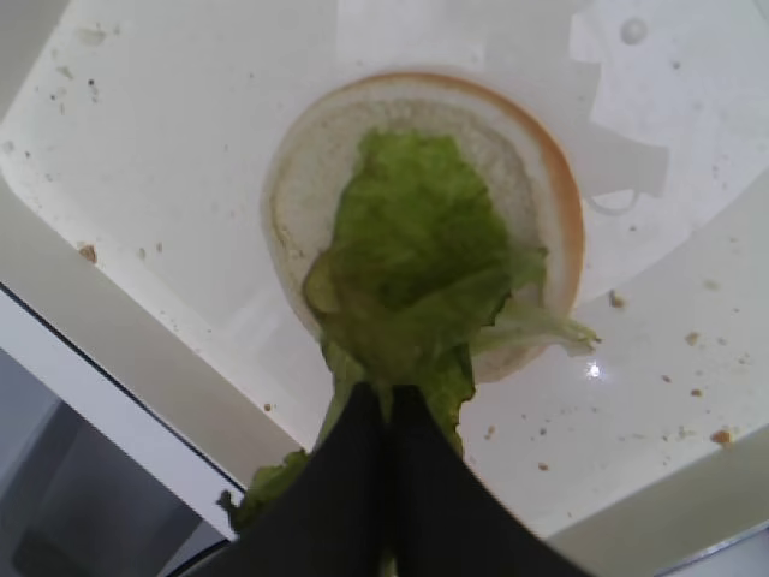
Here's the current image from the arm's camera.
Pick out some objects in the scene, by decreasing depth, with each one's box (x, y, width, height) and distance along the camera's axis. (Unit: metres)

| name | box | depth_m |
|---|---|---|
| white plastic tray | [0, 0, 769, 575] | 0.182 |
| round bread bun | [262, 72, 322, 310] | 0.148 |

